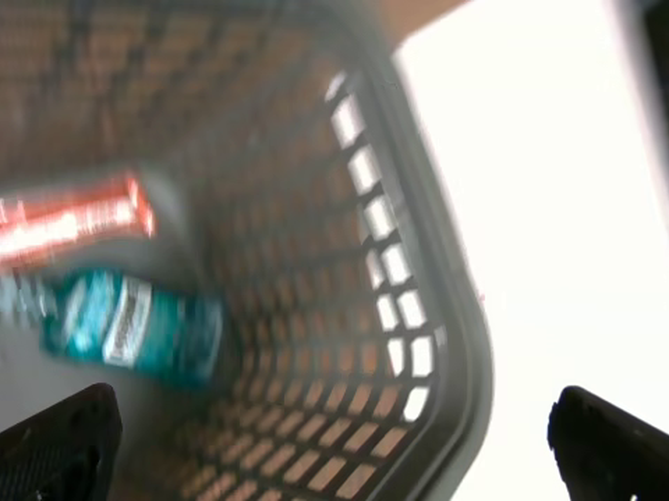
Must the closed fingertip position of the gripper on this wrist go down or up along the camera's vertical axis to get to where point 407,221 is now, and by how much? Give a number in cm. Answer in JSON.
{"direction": "up", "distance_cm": 5.3}

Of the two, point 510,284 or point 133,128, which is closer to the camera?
point 133,128

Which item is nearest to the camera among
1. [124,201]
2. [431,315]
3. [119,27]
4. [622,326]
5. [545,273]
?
[119,27]

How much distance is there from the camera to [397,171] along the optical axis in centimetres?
30.0

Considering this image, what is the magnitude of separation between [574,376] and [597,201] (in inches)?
7.71

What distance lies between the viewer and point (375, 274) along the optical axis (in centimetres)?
32.6

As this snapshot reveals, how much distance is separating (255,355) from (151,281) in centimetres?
11.4

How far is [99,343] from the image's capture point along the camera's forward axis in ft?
1.141

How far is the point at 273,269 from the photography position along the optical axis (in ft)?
1.259

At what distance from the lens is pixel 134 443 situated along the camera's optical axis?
35.9 centimetres

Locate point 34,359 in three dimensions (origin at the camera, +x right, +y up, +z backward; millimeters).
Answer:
(-221, -81, -328)

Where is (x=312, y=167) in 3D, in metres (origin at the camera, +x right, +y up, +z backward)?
(-0.016, 0.062, -0.339)

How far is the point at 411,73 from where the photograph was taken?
0.594 m

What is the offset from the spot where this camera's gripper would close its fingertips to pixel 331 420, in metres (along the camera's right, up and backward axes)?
(-0.001, -0.090, -0.234)

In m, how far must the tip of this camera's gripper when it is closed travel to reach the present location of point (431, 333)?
0.221

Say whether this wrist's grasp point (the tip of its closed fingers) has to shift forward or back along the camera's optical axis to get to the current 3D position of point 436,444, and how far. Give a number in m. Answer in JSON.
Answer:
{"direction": "forward", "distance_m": 0.174}

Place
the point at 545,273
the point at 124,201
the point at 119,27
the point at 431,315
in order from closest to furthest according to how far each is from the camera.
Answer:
the point at 119,27 < the point at 431,315 < the point at 124,201 < the point at 545,273

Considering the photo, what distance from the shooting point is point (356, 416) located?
0.319 meters

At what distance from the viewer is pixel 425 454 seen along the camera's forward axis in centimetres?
26.7

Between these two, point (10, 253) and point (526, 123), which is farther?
point (526, 123)

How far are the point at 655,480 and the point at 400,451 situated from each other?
0.759 ft

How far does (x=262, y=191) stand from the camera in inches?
14.61

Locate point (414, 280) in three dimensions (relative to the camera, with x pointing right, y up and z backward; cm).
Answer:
(5.4, -2.0, -30.8)

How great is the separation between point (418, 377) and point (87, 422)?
0.248 m

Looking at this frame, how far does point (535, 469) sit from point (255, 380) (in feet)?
1.234

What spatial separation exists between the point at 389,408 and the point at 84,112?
27.7 cm

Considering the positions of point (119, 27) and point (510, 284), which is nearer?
point (119, 27)
